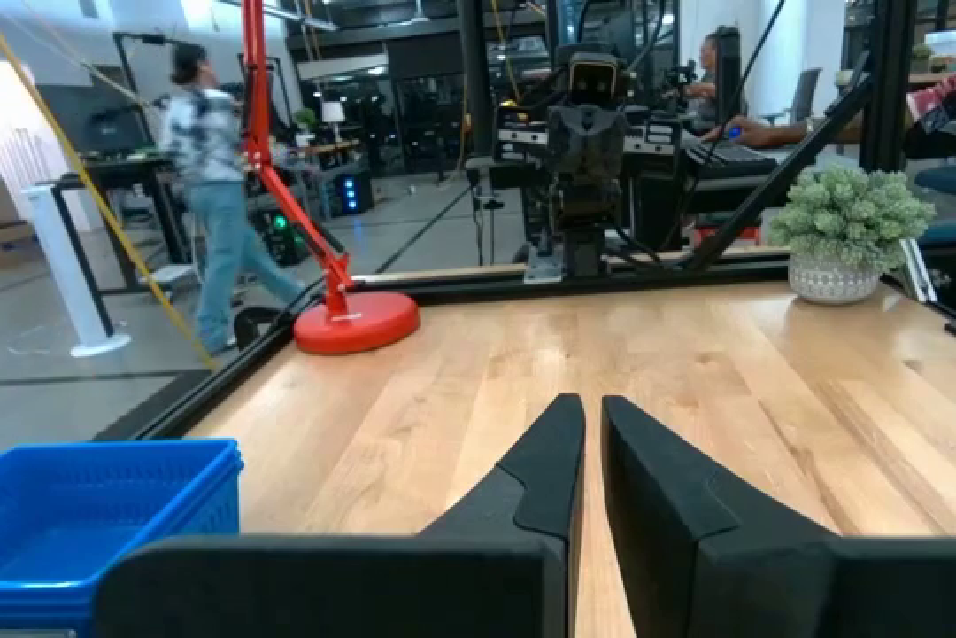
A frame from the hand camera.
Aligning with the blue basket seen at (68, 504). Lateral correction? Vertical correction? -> left: 30 cm, then down: 17 cm
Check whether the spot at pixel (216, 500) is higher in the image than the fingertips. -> no
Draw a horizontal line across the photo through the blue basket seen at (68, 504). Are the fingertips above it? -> yes
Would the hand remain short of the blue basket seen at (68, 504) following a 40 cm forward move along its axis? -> no
